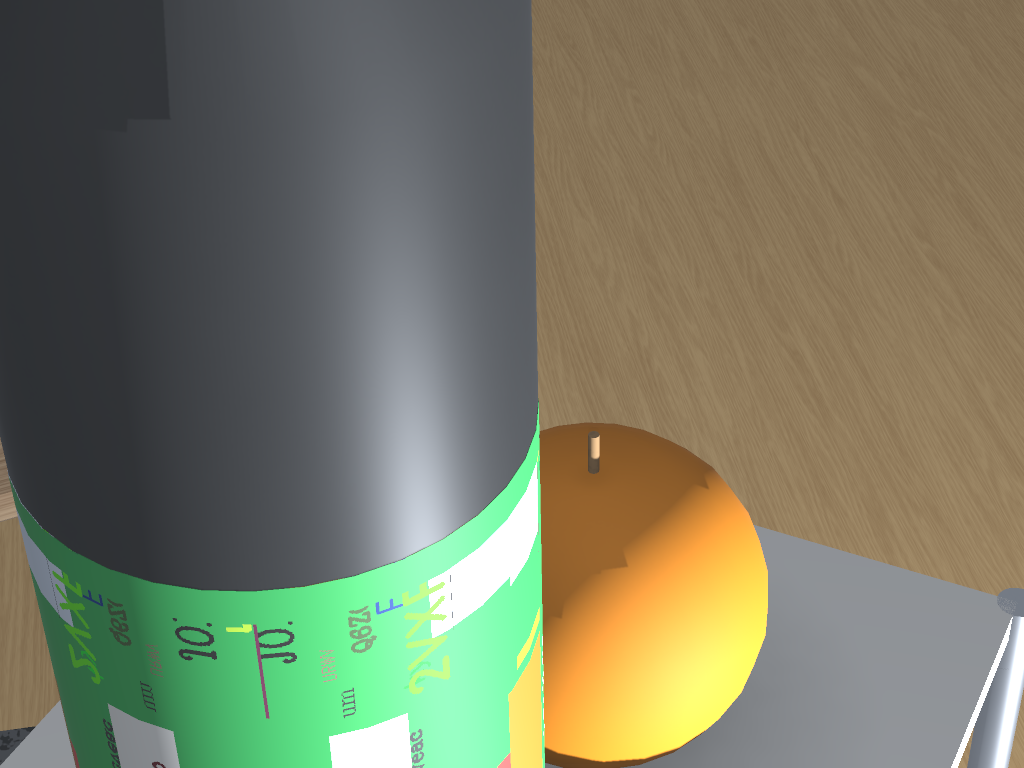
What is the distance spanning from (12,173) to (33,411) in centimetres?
4.3

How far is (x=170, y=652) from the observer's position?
0.298 m

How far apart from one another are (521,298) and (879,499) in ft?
7.067

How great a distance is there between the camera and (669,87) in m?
3.245

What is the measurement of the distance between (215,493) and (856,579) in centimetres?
27.4

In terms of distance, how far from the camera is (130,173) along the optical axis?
0.805 feet

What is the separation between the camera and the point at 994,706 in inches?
20.53

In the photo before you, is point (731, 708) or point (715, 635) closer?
point (715, 635)

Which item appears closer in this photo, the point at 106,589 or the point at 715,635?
the point at 106,589

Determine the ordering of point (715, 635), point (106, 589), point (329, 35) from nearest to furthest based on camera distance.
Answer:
point (329, 35), point (106, 589), point (715, 635)

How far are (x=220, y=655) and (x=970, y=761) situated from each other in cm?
30.5

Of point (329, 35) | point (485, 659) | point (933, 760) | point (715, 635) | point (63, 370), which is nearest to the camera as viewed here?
point (329, 35)

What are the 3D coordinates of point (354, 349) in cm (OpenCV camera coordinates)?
(-2.2, -0.5, 26.7)

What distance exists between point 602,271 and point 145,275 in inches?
100.96

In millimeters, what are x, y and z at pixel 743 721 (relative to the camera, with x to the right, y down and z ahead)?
(56, 82, 473)

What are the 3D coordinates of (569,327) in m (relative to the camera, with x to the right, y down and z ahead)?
(0.080, -0.079, 2.699)

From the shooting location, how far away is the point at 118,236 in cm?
25.2

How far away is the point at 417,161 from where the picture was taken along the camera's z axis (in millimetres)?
256

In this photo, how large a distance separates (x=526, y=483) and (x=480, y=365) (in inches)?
1.39

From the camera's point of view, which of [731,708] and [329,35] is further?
[731,708]

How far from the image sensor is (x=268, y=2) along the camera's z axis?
0.788 feet

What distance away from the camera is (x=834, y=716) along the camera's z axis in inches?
18.67

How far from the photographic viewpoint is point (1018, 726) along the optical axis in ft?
6.857
